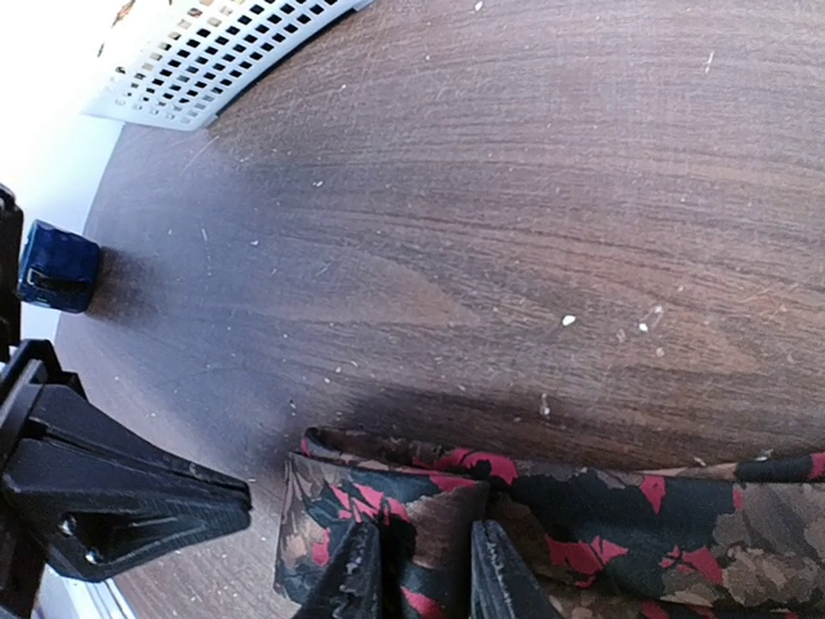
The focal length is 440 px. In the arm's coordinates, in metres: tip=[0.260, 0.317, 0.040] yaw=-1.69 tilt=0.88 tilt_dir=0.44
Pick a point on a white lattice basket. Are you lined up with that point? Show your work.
White lattice basket: at (175, 61)
Going straight down, the gripper lands at: (425, 542)
Gap right in the picture ≈ -0.148 m
Gap up in the picture ≈ 0.232 m
Picture right, in the arm's axes = (cos(yaw), sin(yaw)) = (cos(-1.69), sin(-1.69)) = (-0.119, -0.993)
Picture up, in the arm's axes = (-sin(yaw), cos(yaw)) = (0.993, -0.119)
Move = gap right × picture right + gap up × picture up = -0.148 × (-0.119, -0.993) + 0.232 × (0.993, -0.119) = (0.248, 0.119) m
Target = tip + move = (0.260, 0.317) + (0.248, 0.119) = (0.508, 0.436) m
Length of the move = √(0.248² + 0.119²) = 0.275 m
Lined up (within 0.02 m)? 0.275 ≥ 0.02, so no
